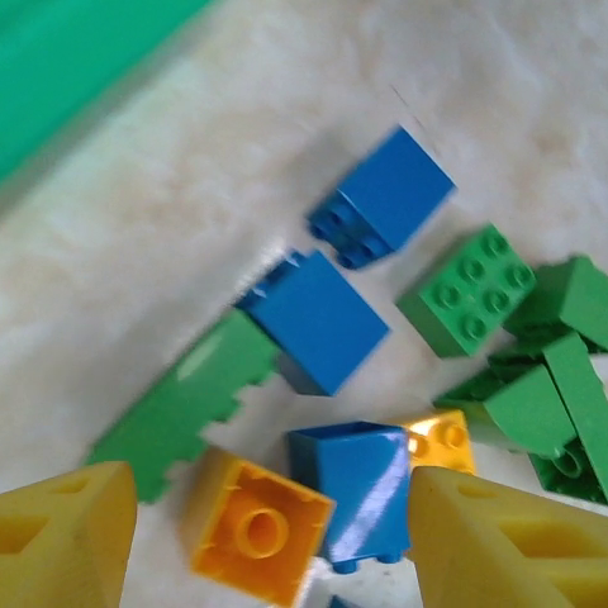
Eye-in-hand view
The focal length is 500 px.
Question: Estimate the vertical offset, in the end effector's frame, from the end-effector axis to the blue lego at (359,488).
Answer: 1.9 in down

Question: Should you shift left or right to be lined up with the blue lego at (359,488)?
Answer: Right

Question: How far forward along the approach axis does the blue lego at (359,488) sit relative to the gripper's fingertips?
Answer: 1.9 in

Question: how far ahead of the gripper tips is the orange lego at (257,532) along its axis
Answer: 1.2 in

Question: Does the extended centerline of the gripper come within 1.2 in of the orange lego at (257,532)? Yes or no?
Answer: No

